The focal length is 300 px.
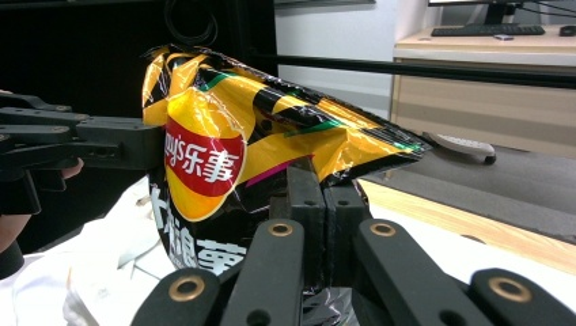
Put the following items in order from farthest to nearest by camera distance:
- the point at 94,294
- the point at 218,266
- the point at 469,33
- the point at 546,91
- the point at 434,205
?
the point at 469,33 → the point at 546,91 → the point at 434,205 → the point at 94,294 → the point at 218,266

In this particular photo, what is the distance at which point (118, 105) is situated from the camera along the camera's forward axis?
129.4 cm

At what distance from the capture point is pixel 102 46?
1.192m

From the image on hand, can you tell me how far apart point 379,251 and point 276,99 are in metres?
0.081

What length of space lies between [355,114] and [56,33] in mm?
1370

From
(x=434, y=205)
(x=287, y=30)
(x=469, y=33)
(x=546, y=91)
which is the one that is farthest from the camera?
(x=287, y=30)

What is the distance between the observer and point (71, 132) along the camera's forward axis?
14.9 centimetres

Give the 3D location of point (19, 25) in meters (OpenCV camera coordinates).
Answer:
(-0.913, -0.470, 1.003)

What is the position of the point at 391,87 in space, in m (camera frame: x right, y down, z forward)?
(0.516, -0.372, 1.456)

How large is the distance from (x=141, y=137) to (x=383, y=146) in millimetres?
118

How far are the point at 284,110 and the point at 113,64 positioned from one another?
1.392m

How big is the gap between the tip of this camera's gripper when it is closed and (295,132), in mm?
23

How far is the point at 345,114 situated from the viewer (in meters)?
0.127

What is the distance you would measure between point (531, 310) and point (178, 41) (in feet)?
5.249

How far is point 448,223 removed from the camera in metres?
0.498

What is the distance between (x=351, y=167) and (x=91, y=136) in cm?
13.0

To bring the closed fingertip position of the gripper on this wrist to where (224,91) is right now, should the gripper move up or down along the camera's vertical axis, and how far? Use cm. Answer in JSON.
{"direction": "up", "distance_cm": 3.9}

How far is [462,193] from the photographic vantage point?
1522 millimetres

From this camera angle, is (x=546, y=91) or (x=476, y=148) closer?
(x=546, y=91)

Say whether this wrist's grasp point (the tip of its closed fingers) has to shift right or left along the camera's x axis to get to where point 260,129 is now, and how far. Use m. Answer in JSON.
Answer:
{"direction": "left", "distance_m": 0.021}

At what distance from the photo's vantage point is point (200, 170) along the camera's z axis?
13.5 centimetres

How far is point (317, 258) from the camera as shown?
0.263 ft

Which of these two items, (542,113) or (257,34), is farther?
(257,34)

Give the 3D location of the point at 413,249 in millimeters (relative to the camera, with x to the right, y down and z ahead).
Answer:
(27, 18, 62)

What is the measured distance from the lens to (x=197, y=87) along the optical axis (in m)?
0.137

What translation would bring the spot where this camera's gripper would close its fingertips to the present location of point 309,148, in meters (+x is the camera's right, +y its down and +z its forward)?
(0.000, -0.012, 0.011)
